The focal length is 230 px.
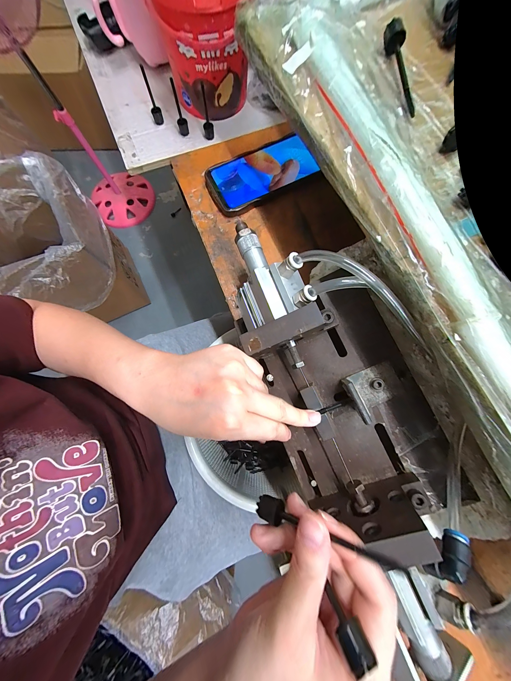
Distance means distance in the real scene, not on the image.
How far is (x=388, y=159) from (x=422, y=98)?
0.091 m

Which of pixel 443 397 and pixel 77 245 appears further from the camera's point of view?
pixel 77 245

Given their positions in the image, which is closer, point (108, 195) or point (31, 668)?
point (31, 668)

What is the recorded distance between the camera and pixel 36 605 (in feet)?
0.514

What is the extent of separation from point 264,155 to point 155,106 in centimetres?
17.8

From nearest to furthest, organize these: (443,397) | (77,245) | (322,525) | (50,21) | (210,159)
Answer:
(322,525) < (443,397) < (210,159) < (77,245) < (50,21)

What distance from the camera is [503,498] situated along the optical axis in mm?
209

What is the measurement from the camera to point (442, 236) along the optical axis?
146 mm

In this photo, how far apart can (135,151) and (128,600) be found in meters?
0.828

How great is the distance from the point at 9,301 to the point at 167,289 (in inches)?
35.63

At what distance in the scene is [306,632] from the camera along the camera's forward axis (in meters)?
0.115

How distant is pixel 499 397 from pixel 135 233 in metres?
1.322

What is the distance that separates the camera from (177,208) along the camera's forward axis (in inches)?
44.28

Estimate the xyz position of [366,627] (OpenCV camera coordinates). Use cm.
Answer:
(5.5, 14.2, 11.2)

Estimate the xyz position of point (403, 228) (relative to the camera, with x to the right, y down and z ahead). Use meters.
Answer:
(0.103, -0.078, 0.157)

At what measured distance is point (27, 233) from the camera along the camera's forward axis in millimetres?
747

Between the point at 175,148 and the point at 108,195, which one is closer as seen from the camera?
the point at 175,148

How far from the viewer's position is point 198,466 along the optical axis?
0.418 metres

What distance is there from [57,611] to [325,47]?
0.470m

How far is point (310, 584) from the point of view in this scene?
0.119 metres

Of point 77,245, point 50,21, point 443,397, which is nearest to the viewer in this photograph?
point 443,397

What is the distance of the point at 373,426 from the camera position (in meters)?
0.226

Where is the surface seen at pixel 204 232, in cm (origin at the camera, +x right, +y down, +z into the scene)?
(-7.2, -15.1, 31.6)
